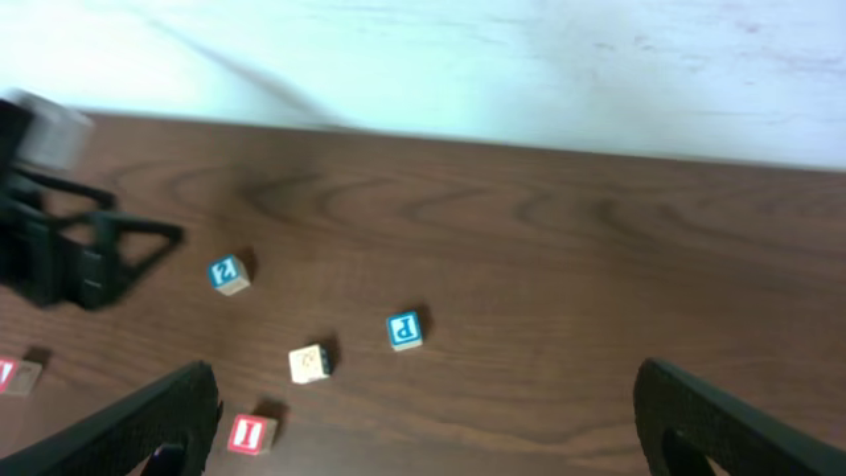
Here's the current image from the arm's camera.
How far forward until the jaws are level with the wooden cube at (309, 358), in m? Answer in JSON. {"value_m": 0.26}
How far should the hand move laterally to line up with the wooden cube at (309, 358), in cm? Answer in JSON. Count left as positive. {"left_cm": 11}
